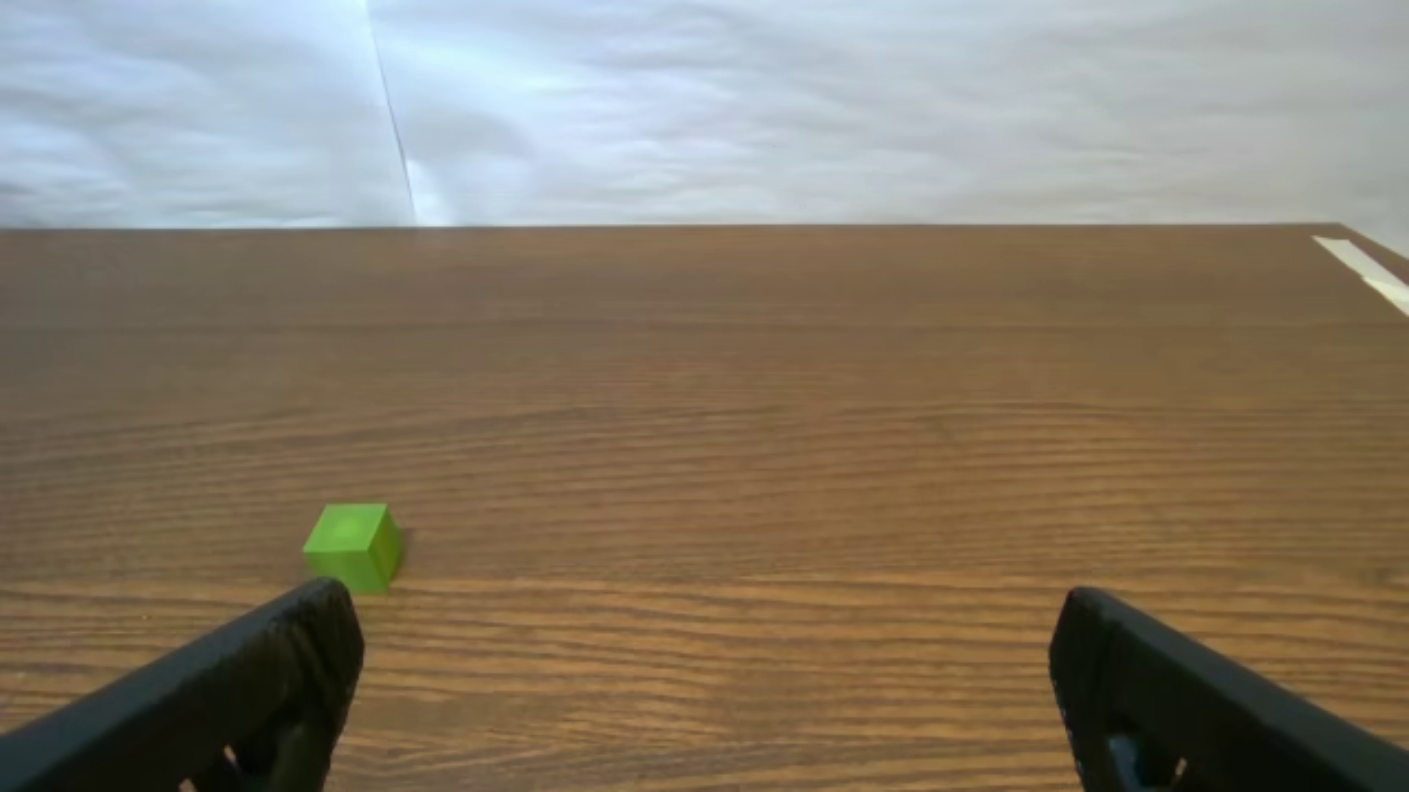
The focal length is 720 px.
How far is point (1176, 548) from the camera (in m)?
0.318
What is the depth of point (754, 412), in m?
0.401
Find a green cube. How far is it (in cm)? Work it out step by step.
Pixel: (355, 542)
Edge pixels: (353, 504), (353, 592)
Span in the image = 592 − 504 = 88 px
Physical span ≈ 3.6 cm
Distance from the camera = focal length × physical span / span in the image = 720 × 3.6 / 88 = 29.5 cm
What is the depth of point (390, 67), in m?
0.545
